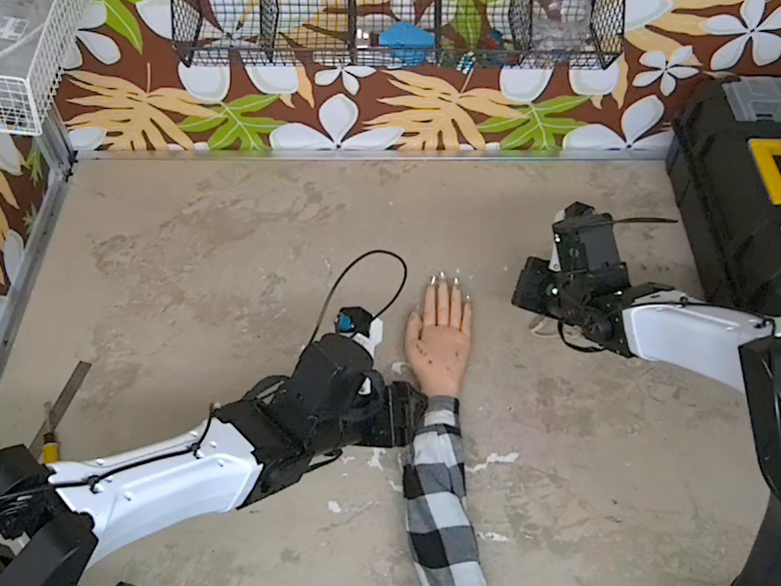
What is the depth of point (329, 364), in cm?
65.8
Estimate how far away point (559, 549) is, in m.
0.841
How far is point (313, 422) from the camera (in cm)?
66.4
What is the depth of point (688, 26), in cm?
107.9
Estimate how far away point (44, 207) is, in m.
1.219
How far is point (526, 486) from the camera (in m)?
0.889
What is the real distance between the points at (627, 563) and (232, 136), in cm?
86.3
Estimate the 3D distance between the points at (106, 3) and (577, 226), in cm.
73.2
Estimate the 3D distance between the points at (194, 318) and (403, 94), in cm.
48.0
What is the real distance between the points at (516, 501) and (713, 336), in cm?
38.1
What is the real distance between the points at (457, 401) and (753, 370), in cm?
44.1
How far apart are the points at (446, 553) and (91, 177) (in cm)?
83.7
